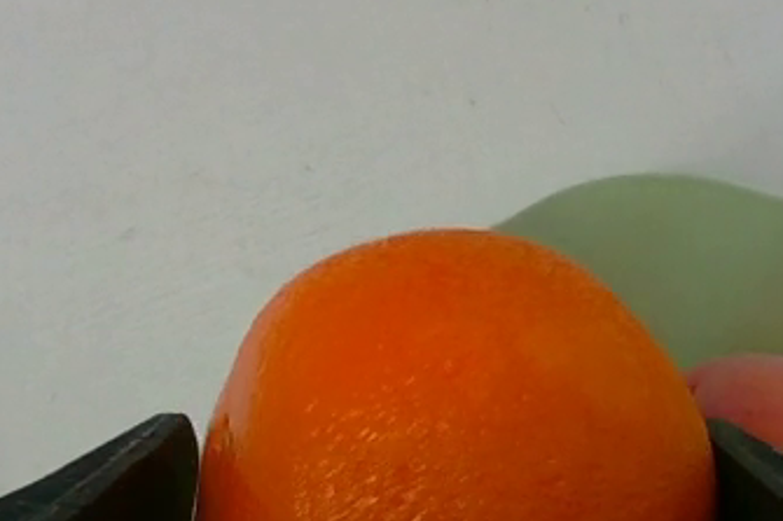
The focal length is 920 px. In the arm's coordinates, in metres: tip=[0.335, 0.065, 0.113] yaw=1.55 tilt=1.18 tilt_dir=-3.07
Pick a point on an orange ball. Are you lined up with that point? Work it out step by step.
Orange ball: at (456, 503)
Where the gripper would land if lowered straight down: (436, 435)
Error right in the picture ≈ 0.010 m
Error up in the picture ≈ -0.015 m
Picture right, in the arm's axes = (cos(yaw), sin(yaw)) = (cos(1.55), sin(1.55)) = (0.021, 1.000)
Picture up, in the arm's axes = (-sin(yaw), cos(yaw)) = (-1.000, 0.021)
Move = error right × picture right + error up × picture up = 0.010 × (0.021, 1.000) + (-0.015) × (-1.000, 0.021) = (0.015, 0.010) m
Target = tip + move = (0.335, 0.065) + (0.015, 0.010) = (0.350, 0.075) m
Distance to move = √(0.015² + 0.010²) = 0.018 m
Lined up (within 0.02 m)? 0.018 < 0.02, so yes
